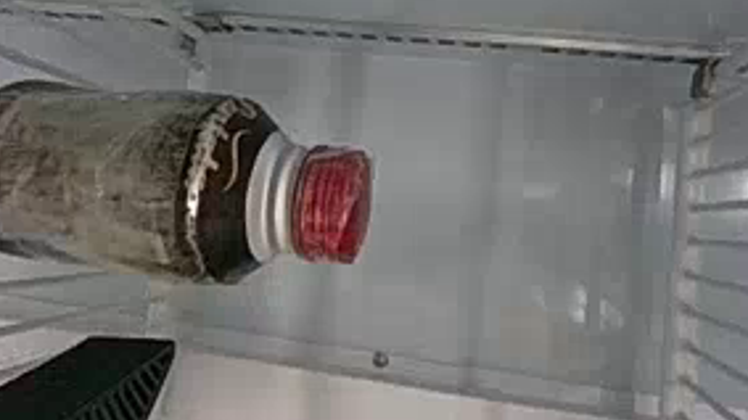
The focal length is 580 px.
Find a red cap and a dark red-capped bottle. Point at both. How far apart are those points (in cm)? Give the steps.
Red cap: pixel (334, 178), depth ≈ 17.8 cm
Dark red-capped bottle: pixel (154, 183), depth ≈ 16.7 cm
Difference in the image plane ≈ 5.1 cm
Depth difference = 17.8 - 16.7 = 1.1 cm
Total distance = √(difference in the image plane² + depth difference²) = √(5.1² + 1.1²) = 5.2 cm
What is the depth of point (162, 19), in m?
0.30
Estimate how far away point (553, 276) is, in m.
0.32
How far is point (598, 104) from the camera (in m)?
0.32
